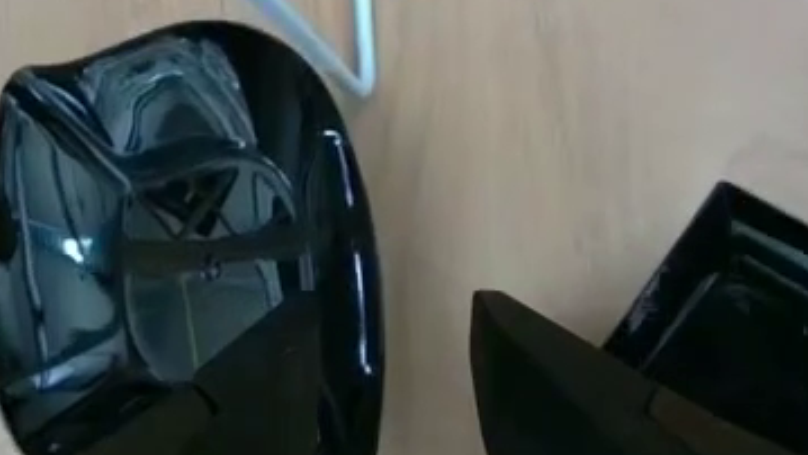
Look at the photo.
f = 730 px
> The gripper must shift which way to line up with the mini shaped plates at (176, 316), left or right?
left
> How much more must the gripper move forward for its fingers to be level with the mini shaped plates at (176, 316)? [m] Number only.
0.032
